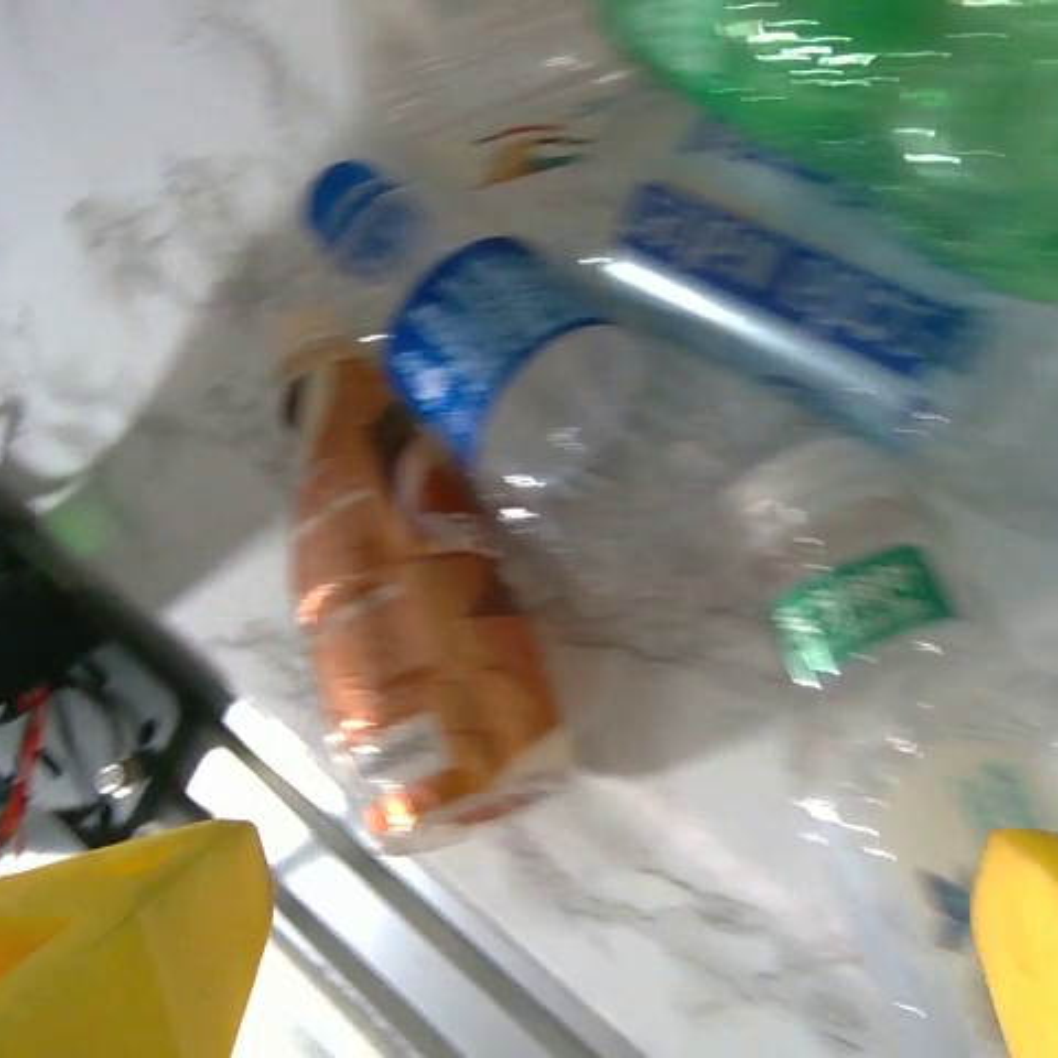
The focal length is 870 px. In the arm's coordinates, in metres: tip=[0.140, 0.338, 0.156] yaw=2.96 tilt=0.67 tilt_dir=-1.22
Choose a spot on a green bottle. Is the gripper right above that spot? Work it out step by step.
Green bottle: pixel (948, 111)
Spot straight below the gripper: (801, 763)
Gap right in the picture ≈ 0.037 m
Gap up in the picture ≈ 0.102 m
Picture right, in the arm's axes = (cos(yaw), sin(yaw)) = (cos(2.96), sin(2.96)) = (-0.984, 0.181)
Picture up, in the arm's axes = (-sin(yaw), cos(yaw)) = (-0.181, -0.984)
Move = gap right * picture right + gap up * picture up = 0.037 * (-0.984, 0.181) + 0.102 * (-0.181, -0.984) = (-0.055, -0.094) m
Goal = tip + move = (0.140, 0.338) + (-0.055, -0.094) = (0.085, 0.244) m
Distance to move = sqrt((-0.055)^2 + (-0.094)^2) = 0.109 m
Lined up (within 0.02 m)? 0.109 >= 0.02, so no
